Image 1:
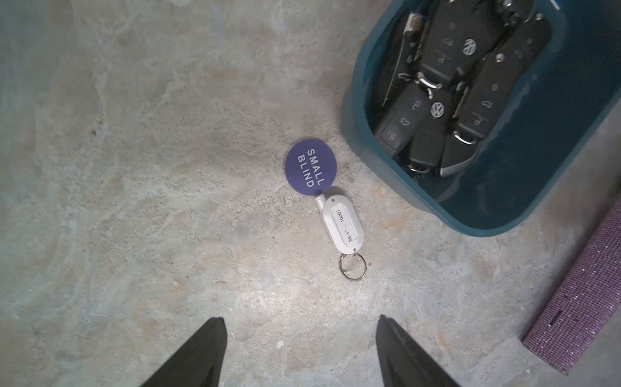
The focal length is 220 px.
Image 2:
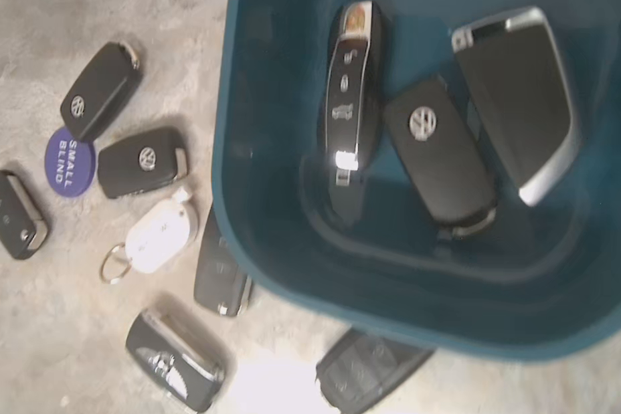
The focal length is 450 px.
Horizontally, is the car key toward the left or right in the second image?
right

